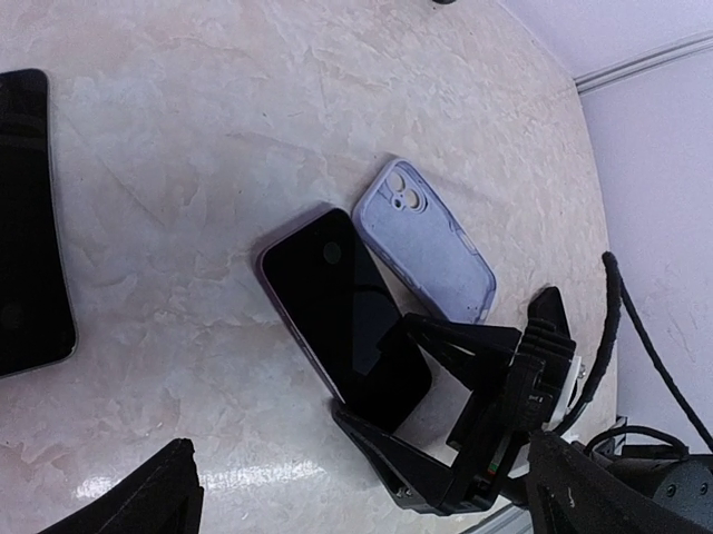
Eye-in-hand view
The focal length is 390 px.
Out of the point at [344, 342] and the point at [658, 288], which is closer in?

The point at [344, 342].

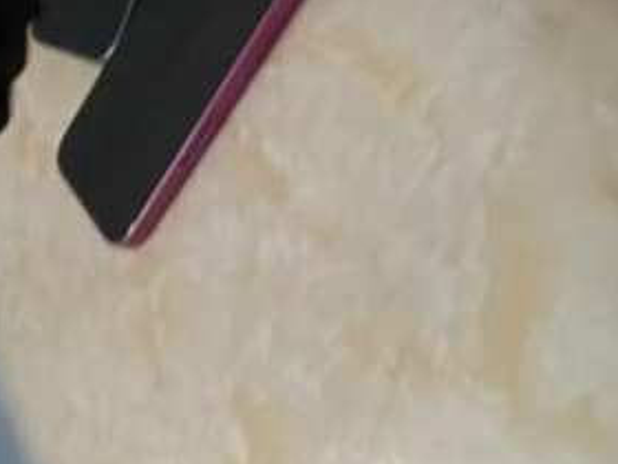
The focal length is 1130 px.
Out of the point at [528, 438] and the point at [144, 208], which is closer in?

The point at [528, 438].

